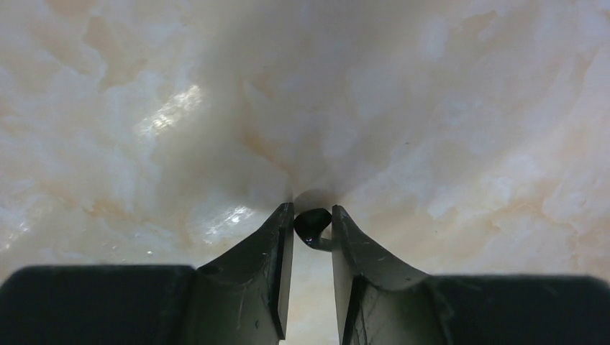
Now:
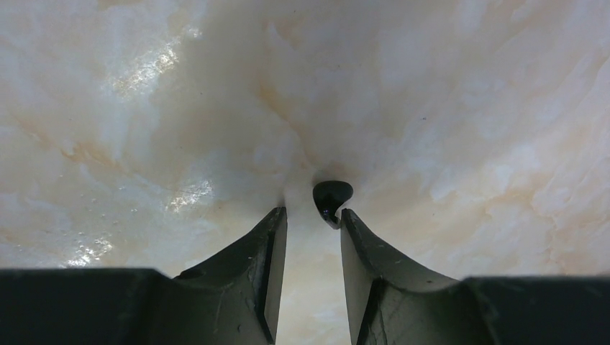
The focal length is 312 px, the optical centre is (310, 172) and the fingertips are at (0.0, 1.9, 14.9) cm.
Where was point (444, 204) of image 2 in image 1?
[446, 221]
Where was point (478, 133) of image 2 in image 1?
[466, 150]
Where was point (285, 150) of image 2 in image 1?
[277, 187]
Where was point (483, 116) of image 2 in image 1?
[467, 133]
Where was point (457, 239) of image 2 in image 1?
[468, 254]
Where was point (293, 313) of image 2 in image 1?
[310, 337]
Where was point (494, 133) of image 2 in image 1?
[483, 147]
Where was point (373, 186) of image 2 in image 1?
[368, 212]
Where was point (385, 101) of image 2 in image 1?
[366, 132]
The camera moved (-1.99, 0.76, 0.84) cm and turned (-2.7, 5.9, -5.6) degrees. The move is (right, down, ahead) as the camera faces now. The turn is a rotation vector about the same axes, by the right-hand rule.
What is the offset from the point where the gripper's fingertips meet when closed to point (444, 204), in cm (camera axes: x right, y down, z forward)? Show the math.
In image 1: (446, 221)
Lens distortion: small
Corrected for the turn = (446, 221) rotated by (2.7, -5.9, 5.6) degrees = (404, 215)
Shift in x = 404 - 444 = -40 px
Pixels from centre = 404 - 310 = 94 px
Depth = (focal length × move right - pixels from centre × move ahead) / shift = (312 × (-1.99) - 94 × 0.84) / (-40) = (-620.88 - 78.96) / (-40) = -699.84 / (-40) = 17.5 cm
Right of the camera = (x - centre x) × depth / focal length = (444 - 310) × 17.5 / 312 = 7.5 cm
Down from the camera = (y - centre y) × depth / focal length = (204 - 172) × 17.5 / 312 = 1.8 cm
Offset = (right, down, depth) - fingertips = (7.5, 1.8, 17.5) - (0.0, 1.9, 14.9) = (7.5, -0.1, 2.6) cm
Between the fingers? no
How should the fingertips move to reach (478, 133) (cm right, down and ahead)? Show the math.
In image 1: (466, 150)
Lens distortion: small
Corrected for the turn = (466, 150) rotated by (2.7, -5.9, 5.6) degrees = (430, 150)
Shift in x = 430 - 478 = -48 px
Pixels from centre = 430 - 310 = 120 px
Depth = (focal length × move right - pixels from centre × move ahead) / shift = (312 × (-1.99) - 120 × 0.84) / (-48) = (-620.88 - 100.8) / (-48) = -721.68 / (-48) = 15.0 cm
Right of the camera = (x - centre x) × depth / focal length = (478 - 310) × 15.0 / 312 = 8.1 cm
Down from the camera = (y - centre y) × depth / focal length = (133 - 172) × 15.0 / 312 = -1.9 cm
Offset = (right, down, depth) - fingertips = (8.1, -1.9, 15.0) - (0.0, 1.9, 14.9) = (8.1, -3.8, 0.1) cm
Between the fingers? no
